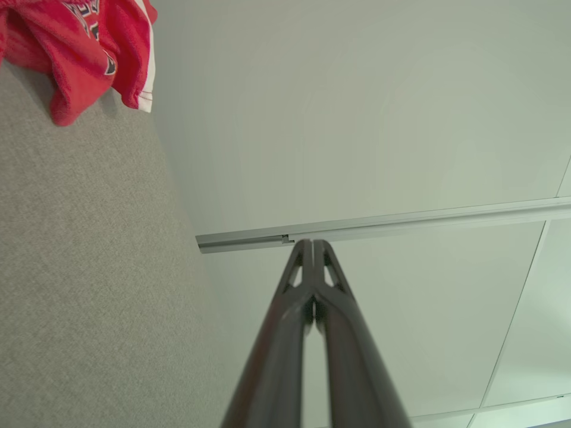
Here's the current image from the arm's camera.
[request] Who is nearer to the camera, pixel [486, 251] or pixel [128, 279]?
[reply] Pixel [128, 279]
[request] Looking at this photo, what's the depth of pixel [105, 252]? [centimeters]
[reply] ~23.3 cm
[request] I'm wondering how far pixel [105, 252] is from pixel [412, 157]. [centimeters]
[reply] ~50.3 cm
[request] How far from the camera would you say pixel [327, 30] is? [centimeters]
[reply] ~46.0 cm
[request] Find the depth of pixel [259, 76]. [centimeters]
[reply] ~50.0 cm
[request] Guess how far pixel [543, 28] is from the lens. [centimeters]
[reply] ~41.8 cm
